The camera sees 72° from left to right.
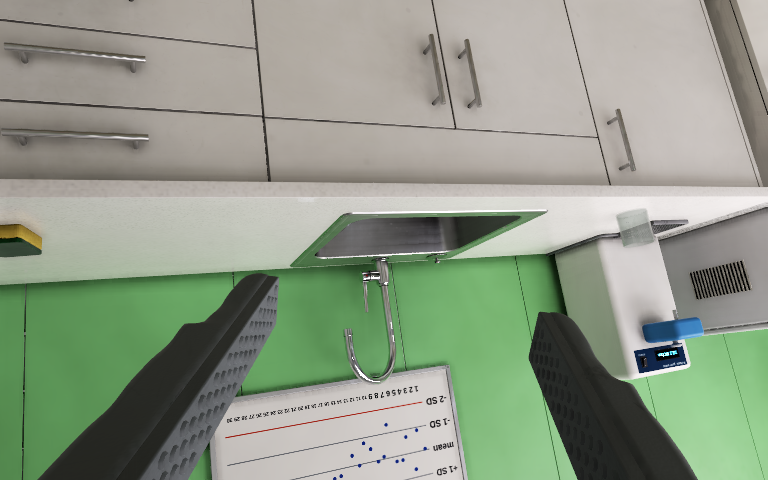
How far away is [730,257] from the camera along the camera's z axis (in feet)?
5.895

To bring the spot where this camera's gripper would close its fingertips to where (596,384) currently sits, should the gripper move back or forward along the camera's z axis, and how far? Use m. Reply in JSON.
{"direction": "back", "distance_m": 0.044}

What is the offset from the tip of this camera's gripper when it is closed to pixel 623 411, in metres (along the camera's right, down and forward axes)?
(0.045, 0.012, -0.053)

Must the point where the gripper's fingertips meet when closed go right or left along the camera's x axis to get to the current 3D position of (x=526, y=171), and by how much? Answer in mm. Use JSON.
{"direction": "right", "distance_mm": 325}

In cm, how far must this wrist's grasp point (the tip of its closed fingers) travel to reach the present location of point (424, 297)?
153.5

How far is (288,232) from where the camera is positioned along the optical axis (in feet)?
3.794

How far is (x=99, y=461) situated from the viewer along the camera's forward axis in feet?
0.269

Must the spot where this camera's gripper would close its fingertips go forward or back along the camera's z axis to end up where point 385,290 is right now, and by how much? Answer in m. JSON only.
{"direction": "forward", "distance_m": 1.383}

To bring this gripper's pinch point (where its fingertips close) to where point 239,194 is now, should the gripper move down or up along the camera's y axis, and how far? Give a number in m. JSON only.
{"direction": "up", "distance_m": 0.102}

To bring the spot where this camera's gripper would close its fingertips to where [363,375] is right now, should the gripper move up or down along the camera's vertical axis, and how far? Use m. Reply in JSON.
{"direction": "down", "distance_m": 0.330}

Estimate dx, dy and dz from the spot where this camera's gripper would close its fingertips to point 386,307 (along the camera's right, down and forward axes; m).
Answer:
(0.001, 0.173, 1.372)

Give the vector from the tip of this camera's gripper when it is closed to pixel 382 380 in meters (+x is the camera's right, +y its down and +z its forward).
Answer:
(-0.011, 0.359, 1.265)

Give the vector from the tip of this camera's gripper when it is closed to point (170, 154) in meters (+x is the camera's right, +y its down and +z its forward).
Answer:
(-0.377, -0.173, 0.745)

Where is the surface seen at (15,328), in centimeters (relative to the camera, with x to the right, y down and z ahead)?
(-87.3, 21.0, 124.3)

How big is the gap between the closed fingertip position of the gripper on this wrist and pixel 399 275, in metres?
1.511

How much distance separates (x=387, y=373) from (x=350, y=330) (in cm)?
18.5

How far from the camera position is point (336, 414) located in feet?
4.839

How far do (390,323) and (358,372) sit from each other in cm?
20.9

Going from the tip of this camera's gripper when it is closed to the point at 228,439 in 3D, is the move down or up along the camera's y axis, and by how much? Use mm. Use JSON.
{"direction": "down", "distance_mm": 489}

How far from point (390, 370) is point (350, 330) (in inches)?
7.56
